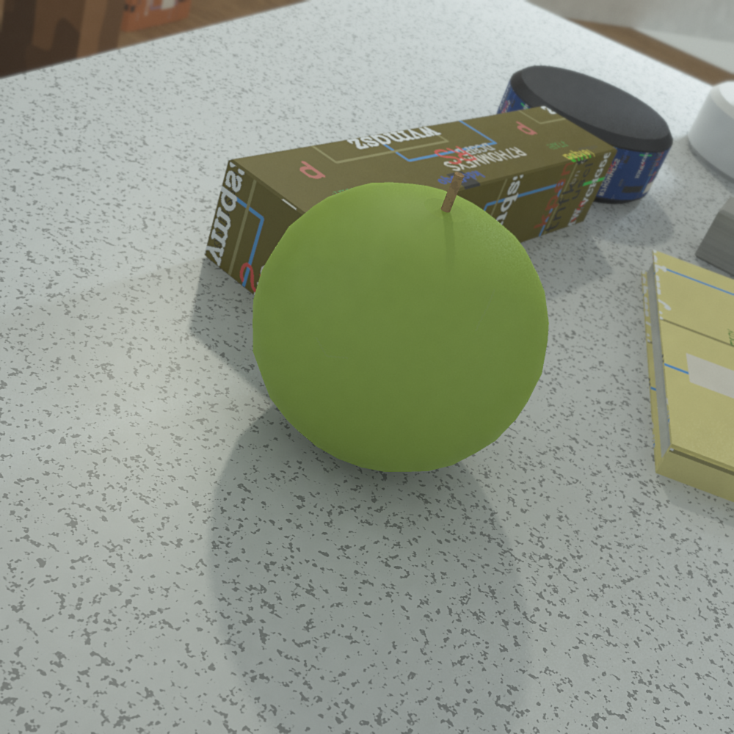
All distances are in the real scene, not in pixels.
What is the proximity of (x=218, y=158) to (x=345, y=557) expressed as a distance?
8.28 inches

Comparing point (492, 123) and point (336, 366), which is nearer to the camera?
point (336, 366)

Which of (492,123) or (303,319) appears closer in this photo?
(303,319)

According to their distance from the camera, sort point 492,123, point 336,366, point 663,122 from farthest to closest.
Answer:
point 663,122 → point 492,123 → point 336,366

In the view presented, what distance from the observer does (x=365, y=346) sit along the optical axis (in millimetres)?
249

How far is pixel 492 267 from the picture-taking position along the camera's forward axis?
25.8cm

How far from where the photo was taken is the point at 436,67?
1.949 feet

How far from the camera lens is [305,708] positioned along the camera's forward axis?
22.4 cm

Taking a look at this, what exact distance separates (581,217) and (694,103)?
0.277 metres

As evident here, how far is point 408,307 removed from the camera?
0.813 feet

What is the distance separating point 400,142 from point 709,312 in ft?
0.457

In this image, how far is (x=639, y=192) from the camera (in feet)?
1.671

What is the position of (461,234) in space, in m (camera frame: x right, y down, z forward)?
(0.023, -0.033, 0.260)

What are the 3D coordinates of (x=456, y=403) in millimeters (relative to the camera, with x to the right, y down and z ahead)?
(21, 9, 255)

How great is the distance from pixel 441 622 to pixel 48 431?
0.109 meters

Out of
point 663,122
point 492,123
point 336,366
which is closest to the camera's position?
point 336,366

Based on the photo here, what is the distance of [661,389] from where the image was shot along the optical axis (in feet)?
1.213

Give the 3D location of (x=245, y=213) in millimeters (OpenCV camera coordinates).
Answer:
(-39, -49, 338)

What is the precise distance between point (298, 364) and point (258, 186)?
0.305ft

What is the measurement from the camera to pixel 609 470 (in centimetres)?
32.9

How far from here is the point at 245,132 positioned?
44.7 cm

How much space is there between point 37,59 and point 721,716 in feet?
5.366
